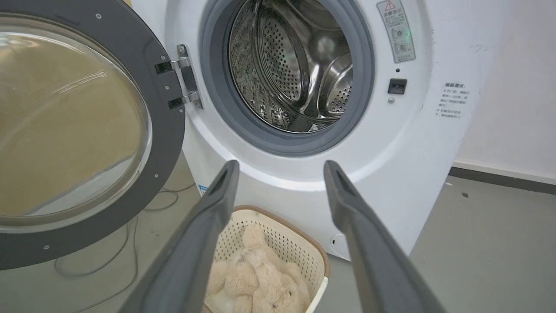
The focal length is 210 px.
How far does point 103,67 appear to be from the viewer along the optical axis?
1.079 ft

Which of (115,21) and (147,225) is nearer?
(115,21)

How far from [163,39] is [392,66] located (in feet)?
1.391

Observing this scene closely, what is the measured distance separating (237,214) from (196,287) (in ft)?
1.716

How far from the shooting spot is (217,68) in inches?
17.49

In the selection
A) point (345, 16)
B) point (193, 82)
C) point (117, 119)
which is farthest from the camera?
point (193, 82)

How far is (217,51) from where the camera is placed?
1.394 ft

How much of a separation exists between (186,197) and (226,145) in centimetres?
43.5

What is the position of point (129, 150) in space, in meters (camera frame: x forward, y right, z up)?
(0.402, -0.283, 0.011)

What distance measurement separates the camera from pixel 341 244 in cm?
51.2

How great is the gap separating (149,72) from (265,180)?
0.324m

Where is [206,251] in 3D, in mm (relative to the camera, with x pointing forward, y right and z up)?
(71, -24, -32)

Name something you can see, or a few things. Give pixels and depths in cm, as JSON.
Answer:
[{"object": "drum", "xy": [295, 74], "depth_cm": 71.8}]

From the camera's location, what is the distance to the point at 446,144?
29.3 cm

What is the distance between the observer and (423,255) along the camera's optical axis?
0.569 metres

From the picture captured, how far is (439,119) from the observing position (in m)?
0.280

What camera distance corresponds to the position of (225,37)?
1.374ft

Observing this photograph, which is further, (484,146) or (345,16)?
(484,146)
